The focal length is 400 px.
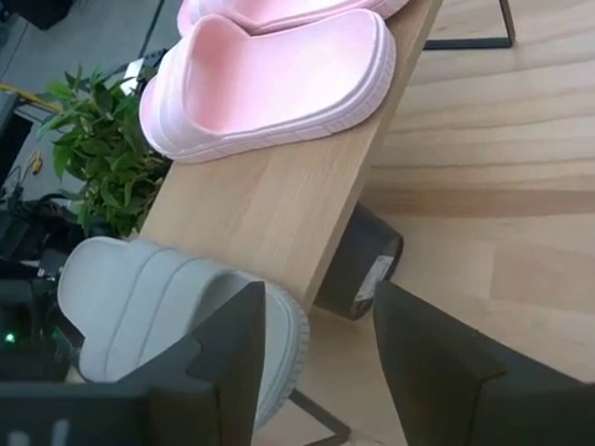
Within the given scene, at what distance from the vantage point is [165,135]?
0.318 meters

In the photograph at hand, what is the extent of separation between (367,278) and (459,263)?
0.265ft

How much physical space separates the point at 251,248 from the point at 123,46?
3405 millimetres

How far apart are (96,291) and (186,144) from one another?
13.7 cm

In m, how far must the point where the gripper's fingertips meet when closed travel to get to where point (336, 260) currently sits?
0.209

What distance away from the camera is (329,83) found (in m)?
0.253

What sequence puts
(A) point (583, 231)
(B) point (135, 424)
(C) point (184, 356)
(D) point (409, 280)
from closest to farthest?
1. (B) point (135, 424)
2. (C) point (184, 356)
3. (A) point (583, 231)
4. (D) point (409, 280)

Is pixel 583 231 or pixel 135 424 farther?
pixel 583 231

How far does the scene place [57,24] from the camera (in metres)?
4.280

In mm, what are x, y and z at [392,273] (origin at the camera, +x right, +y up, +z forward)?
(86, -46, 368)

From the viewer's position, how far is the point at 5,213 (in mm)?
538

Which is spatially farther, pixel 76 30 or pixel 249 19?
pixel 76 30

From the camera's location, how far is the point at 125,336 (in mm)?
236

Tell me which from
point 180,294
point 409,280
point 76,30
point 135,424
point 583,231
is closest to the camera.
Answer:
point 135,424

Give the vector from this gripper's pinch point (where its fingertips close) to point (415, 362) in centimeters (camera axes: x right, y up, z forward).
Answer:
(1.6, -0.8, -2.9)

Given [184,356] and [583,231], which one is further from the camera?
[583,231]

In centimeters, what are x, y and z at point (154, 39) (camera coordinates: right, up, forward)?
(-102.1, 131.2, 283.0)

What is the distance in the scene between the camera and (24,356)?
358 millimetres

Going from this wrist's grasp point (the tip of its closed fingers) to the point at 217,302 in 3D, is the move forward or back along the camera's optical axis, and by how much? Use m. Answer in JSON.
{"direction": "forward", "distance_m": 0.126}

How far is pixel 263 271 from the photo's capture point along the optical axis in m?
0.277

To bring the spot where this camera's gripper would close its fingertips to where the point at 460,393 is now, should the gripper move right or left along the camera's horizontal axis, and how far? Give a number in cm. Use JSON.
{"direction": "right", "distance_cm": 1.8}

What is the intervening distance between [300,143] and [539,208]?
197 mm

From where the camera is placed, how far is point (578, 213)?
0.304 metres

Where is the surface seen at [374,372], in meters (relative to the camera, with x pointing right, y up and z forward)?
(0.068, -0.131, 0.351)

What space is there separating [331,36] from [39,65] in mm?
5077

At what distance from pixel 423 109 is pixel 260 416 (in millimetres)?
330

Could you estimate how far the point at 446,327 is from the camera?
0.077m
